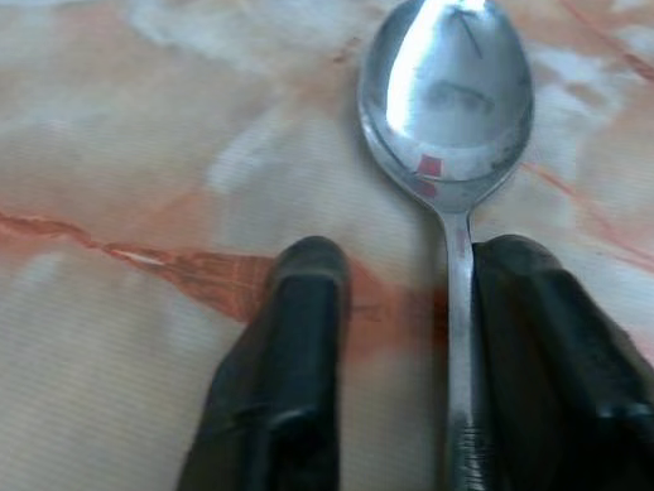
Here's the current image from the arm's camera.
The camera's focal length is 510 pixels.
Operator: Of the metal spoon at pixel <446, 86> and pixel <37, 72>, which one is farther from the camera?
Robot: pixel <37, 72>
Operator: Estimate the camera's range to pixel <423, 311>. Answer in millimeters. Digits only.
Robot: 97
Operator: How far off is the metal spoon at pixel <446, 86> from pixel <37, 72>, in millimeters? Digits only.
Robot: 117
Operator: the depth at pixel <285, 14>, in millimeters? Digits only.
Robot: 161
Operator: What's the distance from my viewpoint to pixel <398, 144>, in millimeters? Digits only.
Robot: 126
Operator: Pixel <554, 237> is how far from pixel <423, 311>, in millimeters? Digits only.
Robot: 34
